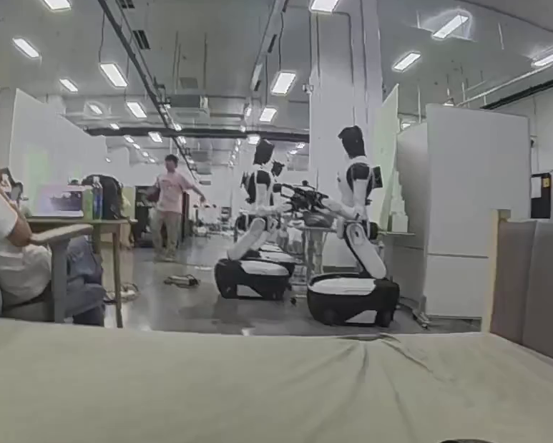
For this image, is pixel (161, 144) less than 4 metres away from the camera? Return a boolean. False
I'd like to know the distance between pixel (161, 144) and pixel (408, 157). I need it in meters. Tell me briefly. Roughly 4.98 metres in a straight line.
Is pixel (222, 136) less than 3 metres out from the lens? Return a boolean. False
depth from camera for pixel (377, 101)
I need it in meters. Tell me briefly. 6.08 metres, roughly.
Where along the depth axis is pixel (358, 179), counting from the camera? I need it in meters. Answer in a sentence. Its depth is about 3.09 metres.
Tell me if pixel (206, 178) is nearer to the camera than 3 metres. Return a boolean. False
